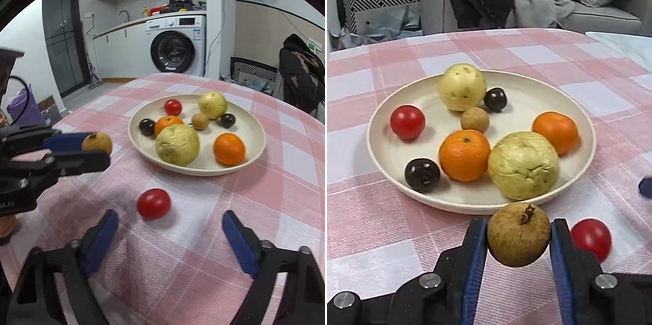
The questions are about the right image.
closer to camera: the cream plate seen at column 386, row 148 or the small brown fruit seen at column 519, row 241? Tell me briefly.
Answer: I'd say the small brown fruit.
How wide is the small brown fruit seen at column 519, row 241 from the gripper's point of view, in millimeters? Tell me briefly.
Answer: Best guess: 25 millimeters.
